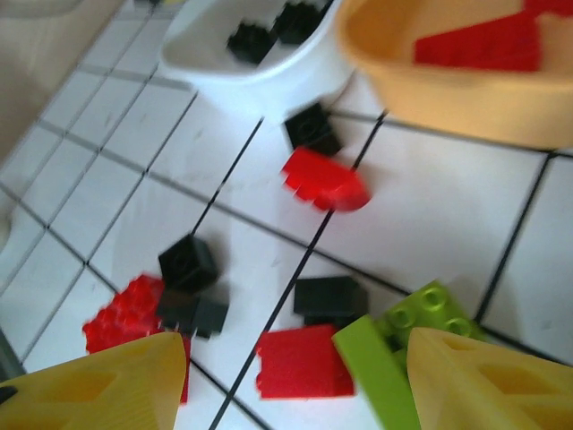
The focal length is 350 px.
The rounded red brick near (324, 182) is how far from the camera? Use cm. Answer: about 20.2cm
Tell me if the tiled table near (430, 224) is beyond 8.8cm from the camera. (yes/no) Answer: yes
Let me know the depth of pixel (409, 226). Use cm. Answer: about 20.2cm
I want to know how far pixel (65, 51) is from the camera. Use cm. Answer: about 56.6cm
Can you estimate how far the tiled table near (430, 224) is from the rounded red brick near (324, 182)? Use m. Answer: about 0.064m
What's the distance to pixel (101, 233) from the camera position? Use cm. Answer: about 33.0cm
